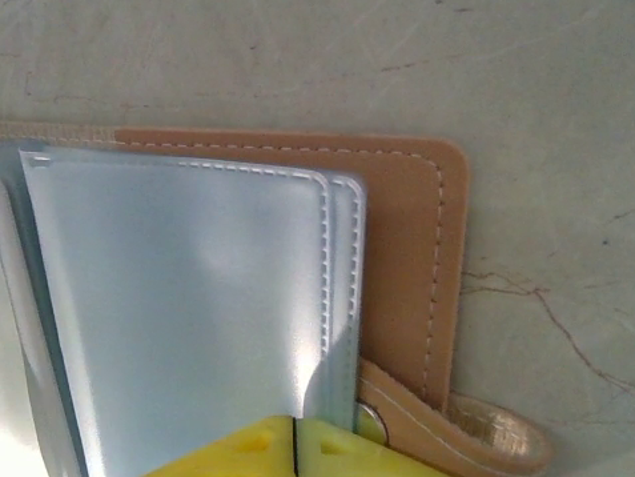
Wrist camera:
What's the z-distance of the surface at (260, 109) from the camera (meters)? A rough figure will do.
Maybe 0.09m.

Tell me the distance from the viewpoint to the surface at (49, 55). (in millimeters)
Around 99mm.

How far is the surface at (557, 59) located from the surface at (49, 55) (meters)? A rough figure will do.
Best guess: 0.09m.

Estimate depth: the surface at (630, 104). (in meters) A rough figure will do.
About 0.07m.

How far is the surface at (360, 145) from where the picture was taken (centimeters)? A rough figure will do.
It's 8cm away.

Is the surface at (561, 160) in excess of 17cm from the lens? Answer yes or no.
no

